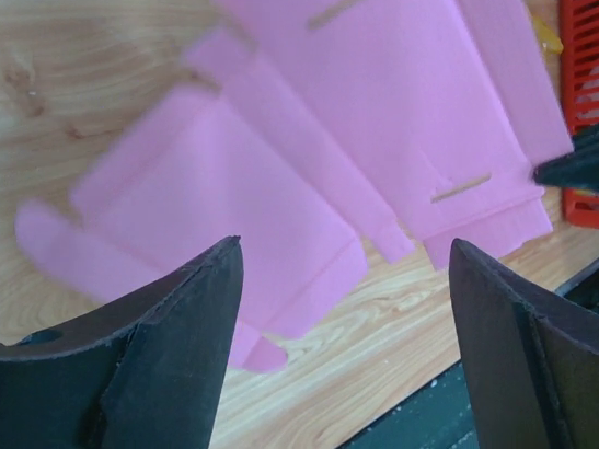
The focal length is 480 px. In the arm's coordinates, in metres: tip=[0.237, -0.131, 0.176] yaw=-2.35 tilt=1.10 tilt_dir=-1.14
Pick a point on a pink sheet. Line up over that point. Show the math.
Pink sheet: pixel (369, 89)
Where the gripper would land: (187, 241)
Error right in the picture ~ 0.037 m
Error up in the picture ~ 0.068 m
Picture right, in the arm's axes = (cos(yaw), sin(yaw)) = (cos(-2.35), sin(-2.35)) = (-0.703, -0.711)
Picture up, in the arm's axes = (-sin(yaw), cos(yaw)) = (0.711, -0.703)
Move = error right * picture right + error up * picture up = 0.037 * (-0.703, -0.711) + 0.068 * (0.711, -0.703) = (0.022, -0.074) m
Goal = tip + move = (0.237, -0.131) + (0.022, -0.074) = (0.259, -0.205) m
Distance to move = sqrt(0.022**2 + (-0.074)**2) = 0.077 m
Lined up before the move (within 0.02 m)? 0.077 >= 0.02, so no
